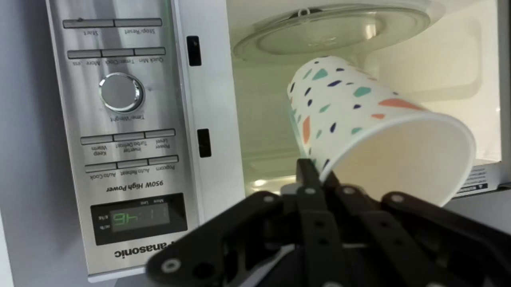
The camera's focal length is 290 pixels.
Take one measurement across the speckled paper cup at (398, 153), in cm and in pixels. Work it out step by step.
Physical size ≈ 12.8 cm
Opposite edges: (287, 96), (460, 186)
Apparent size = √((460 - 287)² + (186 - 96)²) = 195 px
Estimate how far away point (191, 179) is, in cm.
23.9
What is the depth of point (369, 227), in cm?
9.5
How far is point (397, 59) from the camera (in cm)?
51.2
